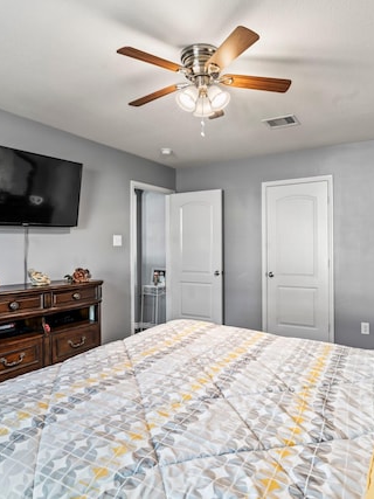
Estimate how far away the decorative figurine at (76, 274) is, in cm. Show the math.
Edges: (64, 277), (90, 273)
True size ≈ 24.2 cm
Apparent size = √((90 - 64)² + (277 - 273)²) = 26 px
Focal length ≈ 340 px
Depth = focal length × true size / apparent size = 340 × 24.2 / 26 = 316.5 cm
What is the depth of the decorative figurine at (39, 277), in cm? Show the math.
Edges: (28, 278), (49, 278)
True size ≈ 17.6 cm
Apparent size = 49 - 28 = 21 px
Depth = focal length × true size / apparent size = 340 × 17.6 / 21 = 285.0 cm
